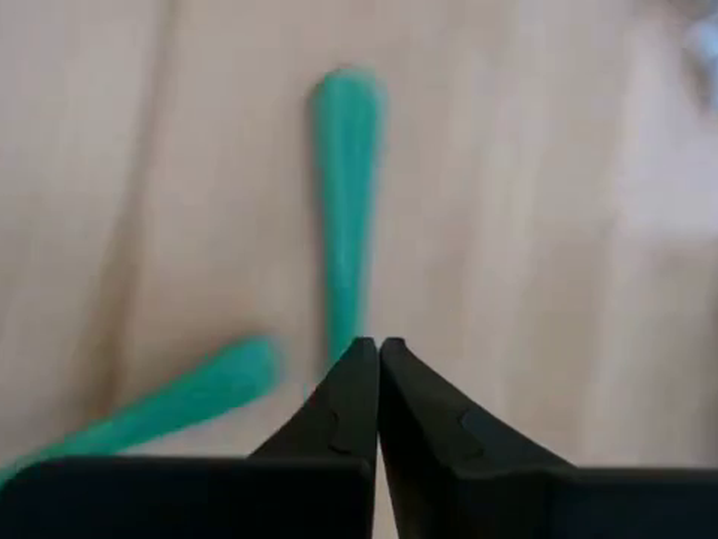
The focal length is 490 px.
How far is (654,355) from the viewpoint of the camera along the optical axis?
0.863 ft

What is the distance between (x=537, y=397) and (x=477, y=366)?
40mm

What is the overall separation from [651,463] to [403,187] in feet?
0.699

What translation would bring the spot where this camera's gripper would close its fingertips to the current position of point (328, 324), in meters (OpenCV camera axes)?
(-0.015, 0.000, 0.054)

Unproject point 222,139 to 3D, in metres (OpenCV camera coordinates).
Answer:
(-0.042, -0.039, 0.143)

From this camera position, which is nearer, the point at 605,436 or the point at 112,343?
the point at 112,343

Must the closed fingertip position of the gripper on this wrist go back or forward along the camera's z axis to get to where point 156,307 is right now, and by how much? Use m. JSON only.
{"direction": "forward", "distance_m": 0.026}

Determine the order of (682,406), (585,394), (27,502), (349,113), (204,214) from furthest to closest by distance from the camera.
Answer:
(682,406)
(585,394)
(349,113)
(204,214)
(27,502)

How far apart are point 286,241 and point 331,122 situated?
4.2 centimetres

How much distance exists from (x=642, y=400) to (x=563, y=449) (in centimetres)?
6.4

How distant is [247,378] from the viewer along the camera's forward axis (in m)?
0.143

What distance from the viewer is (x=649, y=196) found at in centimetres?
25.7

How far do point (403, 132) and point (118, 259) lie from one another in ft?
0.348

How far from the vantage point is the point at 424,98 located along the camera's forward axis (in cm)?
18.1

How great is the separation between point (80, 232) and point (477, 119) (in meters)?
0.149

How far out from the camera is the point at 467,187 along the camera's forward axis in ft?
0.635

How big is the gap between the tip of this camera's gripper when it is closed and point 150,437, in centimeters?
7.2

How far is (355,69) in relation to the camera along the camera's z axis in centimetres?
16.6

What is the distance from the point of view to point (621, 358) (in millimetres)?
249

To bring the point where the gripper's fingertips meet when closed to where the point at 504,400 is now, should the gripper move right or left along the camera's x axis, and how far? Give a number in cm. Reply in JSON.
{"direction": "right", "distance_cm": 5.8}

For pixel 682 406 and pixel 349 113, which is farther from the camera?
pixel 682 406

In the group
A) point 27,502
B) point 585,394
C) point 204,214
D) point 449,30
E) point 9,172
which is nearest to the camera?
point 27,502

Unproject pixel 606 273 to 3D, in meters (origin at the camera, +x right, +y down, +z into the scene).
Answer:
(0.120, 0.002, 0.240)

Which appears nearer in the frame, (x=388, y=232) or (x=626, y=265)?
(x=388, y=232)

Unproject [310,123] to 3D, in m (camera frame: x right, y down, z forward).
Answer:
(-0.016, -0.048, 0.158)

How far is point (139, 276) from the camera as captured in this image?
13.3cm

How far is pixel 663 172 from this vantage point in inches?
10.31
